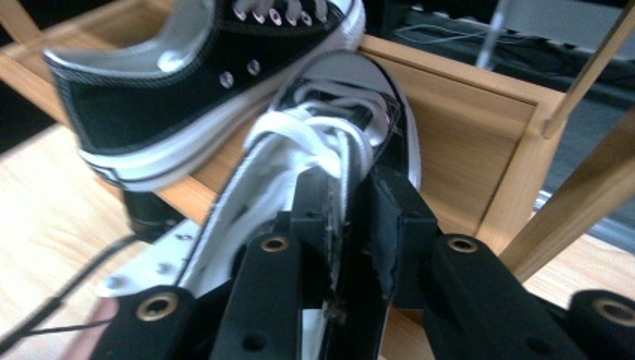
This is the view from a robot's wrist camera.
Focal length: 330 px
**what is distance of the spot at (101, 137) to the camera
(in cm) Leave out the unit.**
16.7

**what is distance of the spot at (83, 147) to the camera
(in cm) Leave out the unit.**
17.3

**what is distance of the spot at (442, 134) to the camera
(in cm) Leave out the unit.**
22.0

**what is distance of the spot at (198, 177) to the camera
(in cm) Leave out the unit.**
20.3

**what is distance of the spot at (29, 57) to the camera
(in cm) Leave out the unit.**
31.1

**what is distance of the spot at (177, 159) to the camera
(in cm) Leave out the unit.**
18.9

**Find the depth of the spot at (544, 158). (in cm) Leave out the unit.**
19.7

